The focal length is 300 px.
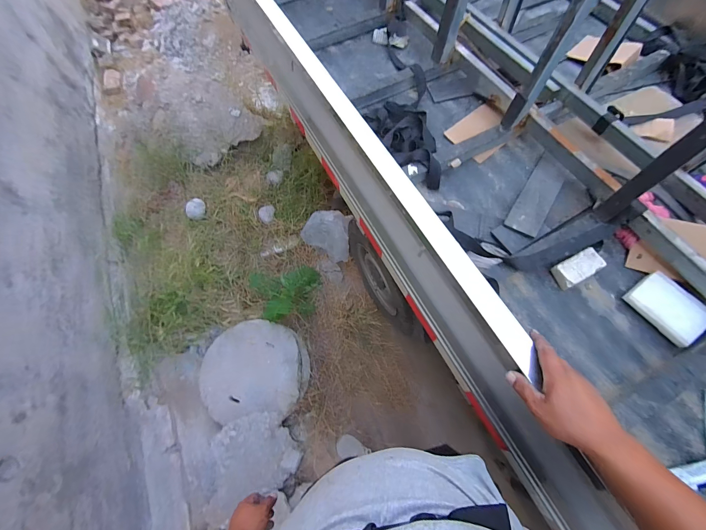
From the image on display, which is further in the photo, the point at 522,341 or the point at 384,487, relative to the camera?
the point at 522,341

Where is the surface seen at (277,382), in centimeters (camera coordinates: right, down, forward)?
(-32.3, 49.9, 127.6)

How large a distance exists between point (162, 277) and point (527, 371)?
1.469 meters

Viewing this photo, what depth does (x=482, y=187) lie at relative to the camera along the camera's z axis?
1045mm

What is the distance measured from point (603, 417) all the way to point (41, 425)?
1336mm

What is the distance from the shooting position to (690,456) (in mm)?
699

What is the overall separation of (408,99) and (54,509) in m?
1.724

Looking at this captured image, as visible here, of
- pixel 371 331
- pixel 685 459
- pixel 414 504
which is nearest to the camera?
pixel 414 504

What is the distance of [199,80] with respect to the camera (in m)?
1.754

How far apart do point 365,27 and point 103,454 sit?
1932mm

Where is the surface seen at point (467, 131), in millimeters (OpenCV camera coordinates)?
(417, -487, 1090)

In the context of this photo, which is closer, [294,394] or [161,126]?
[294,394]

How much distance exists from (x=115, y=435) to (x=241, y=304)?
0.638 meters

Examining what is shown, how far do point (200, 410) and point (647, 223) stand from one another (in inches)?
68.32

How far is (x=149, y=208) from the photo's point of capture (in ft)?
5.486

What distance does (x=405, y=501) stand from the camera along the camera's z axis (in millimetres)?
347

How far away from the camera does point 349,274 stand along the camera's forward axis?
165.2 cm

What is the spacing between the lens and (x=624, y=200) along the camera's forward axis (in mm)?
827

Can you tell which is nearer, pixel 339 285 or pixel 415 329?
pixel 415 329

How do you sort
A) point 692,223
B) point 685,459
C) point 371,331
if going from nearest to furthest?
point 685,459, point 692,223, point 371,331

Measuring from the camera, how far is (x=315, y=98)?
2.931 feet

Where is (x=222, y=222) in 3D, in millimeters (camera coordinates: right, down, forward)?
(-732, -241, 1682)

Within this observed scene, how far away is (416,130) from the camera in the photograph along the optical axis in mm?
1096
